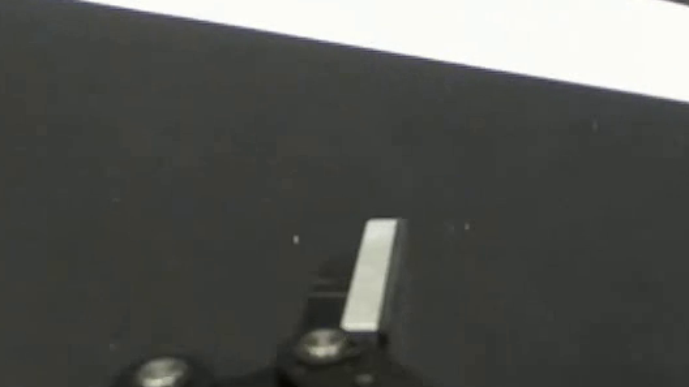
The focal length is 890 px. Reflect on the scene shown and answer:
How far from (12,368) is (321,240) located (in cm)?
7.0

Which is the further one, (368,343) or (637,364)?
(637,364)

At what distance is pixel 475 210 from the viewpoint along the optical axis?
0.657 feet

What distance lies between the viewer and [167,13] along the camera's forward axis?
0.709 feet

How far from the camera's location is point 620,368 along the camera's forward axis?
0.19 metres

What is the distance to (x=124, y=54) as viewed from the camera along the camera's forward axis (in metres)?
0.21

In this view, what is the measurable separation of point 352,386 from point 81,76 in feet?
0.43

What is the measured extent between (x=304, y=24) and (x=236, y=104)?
2.5 centimetres

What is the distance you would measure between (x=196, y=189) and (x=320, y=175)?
2.8 cm

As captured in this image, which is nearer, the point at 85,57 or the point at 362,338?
the point at 362,338

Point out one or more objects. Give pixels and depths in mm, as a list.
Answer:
- black mat (17,224): 211 mm

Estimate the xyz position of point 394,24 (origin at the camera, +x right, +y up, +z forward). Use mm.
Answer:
(12, 40, 210)

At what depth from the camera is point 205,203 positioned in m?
0.21

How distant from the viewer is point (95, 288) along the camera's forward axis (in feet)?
0.68

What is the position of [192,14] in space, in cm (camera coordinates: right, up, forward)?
(-3.5, 4.2, 21.5)

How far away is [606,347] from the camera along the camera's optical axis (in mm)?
192

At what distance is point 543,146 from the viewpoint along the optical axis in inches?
7.90

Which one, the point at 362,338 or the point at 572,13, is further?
the point at 572,13
